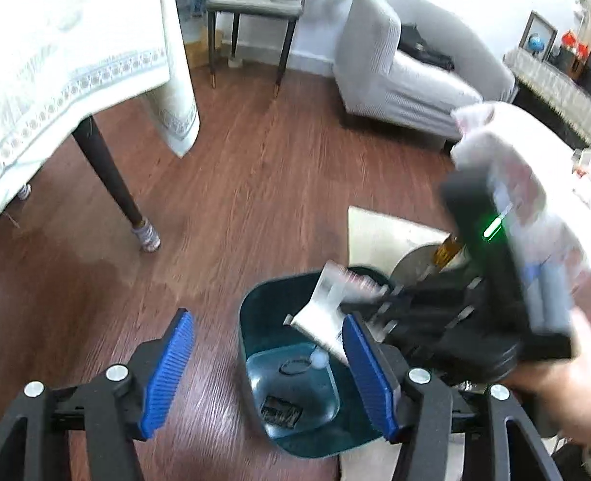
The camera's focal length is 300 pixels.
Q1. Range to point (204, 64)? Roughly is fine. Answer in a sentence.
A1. Point (204, 64) sits 137 cm from the camera.

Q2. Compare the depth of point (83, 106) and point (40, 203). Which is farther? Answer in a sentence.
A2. Measured from the camera, the farther of point (83, 106) and point (40, 203) is point (40, 203).

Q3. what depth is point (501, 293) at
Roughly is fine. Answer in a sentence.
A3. The camera sees point (501, 293) at a depth of 12 cm.

